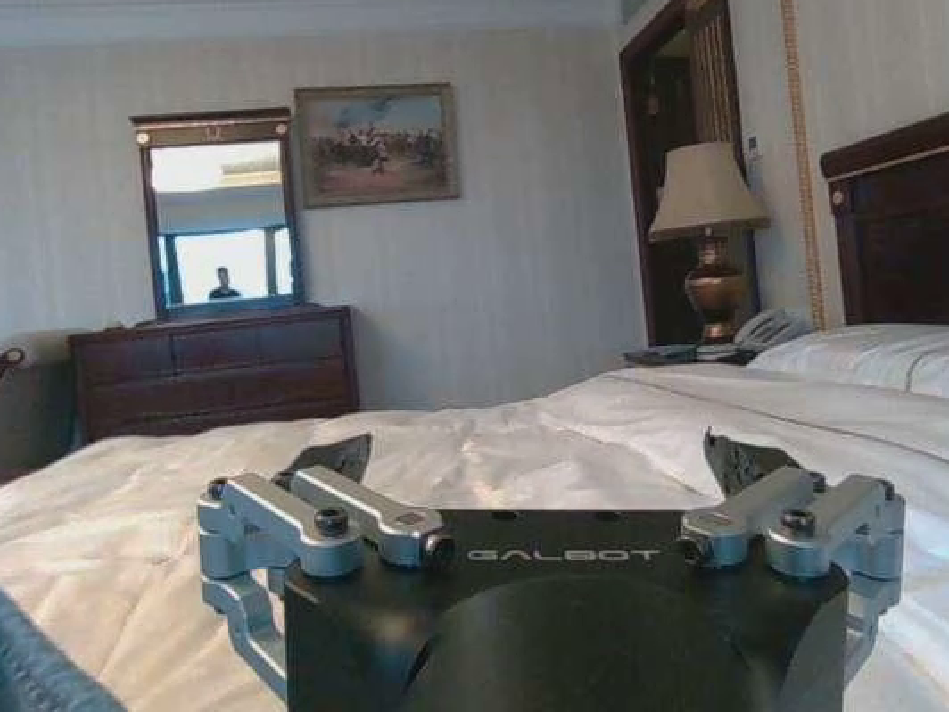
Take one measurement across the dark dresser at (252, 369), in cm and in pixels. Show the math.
Physical size ~ 114.0 cm
Opposite edges: (75, 389), (354, 359)
Size in pixels = sqrt((354 - 75)**2 + (389 - 359)**2) = 281 px
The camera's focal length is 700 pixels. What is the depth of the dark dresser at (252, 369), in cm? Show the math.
Depth = focal length * physical size / size in pixels = 700 * 114.0 / 281 = 284.0 cm
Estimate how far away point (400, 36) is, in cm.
361.8
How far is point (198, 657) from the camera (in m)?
0.58
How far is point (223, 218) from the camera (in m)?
3.41
